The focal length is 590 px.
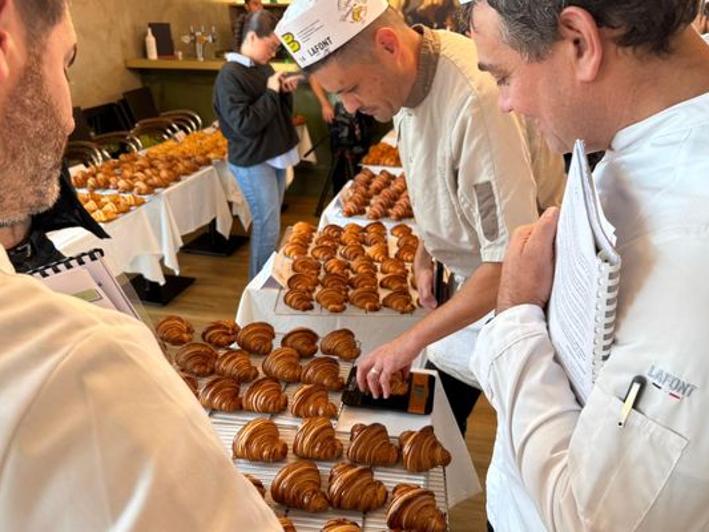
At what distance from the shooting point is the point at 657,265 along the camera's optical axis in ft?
2.40

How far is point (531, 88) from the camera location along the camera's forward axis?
0.90 metres

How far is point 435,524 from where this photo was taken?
1.34 meters

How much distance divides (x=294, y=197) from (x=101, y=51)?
8.52 feet

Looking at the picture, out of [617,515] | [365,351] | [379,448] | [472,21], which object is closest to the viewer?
[617,515]

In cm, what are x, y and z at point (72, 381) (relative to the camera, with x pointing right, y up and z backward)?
(-22, -9, -47)

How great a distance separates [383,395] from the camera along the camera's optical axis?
171 cm

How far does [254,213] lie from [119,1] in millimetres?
3771

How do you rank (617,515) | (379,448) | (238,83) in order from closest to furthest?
(617,515) < (379,448) < (238,83)

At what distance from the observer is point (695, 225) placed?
2.32 feet

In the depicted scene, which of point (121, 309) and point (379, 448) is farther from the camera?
point (379, 448)

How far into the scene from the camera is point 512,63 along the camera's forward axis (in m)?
0.91

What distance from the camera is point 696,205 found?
0.72 metres

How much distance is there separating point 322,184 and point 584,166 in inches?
253

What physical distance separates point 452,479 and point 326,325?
850mm

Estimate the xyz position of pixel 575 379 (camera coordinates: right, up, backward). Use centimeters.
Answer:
(34, -18, -92)

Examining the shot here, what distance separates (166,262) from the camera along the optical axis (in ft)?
13.5

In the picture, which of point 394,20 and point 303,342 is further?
point 303,342

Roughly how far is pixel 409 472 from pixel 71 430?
1218 mm

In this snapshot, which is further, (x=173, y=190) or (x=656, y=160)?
(x=173, y=190)

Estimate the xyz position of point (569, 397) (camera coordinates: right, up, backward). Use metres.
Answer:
(0.33, -0.20, -0.92)

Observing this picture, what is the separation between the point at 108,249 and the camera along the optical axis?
140 inches

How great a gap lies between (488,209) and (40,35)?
1.18 m
